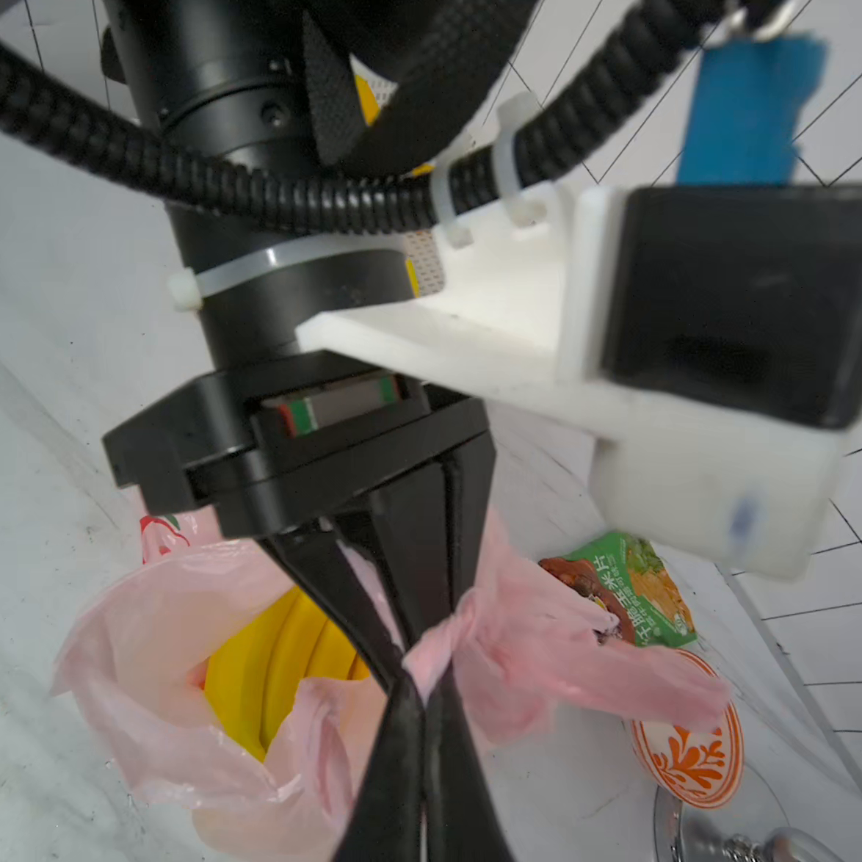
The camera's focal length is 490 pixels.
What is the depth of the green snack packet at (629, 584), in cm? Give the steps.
Real size: about 14.5 cm
Edges: (585, 545), (692, 640)
Size in pixels = sqrt((692 - 585)^2 + (640 - 545)^2) = 143 px
Distance = focal length * real size / size in pixels = 490 * 14.5 / 143 = 49.7 cm
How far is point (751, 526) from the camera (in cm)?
6.3
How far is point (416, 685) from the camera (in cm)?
8.8
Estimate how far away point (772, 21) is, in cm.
5.8
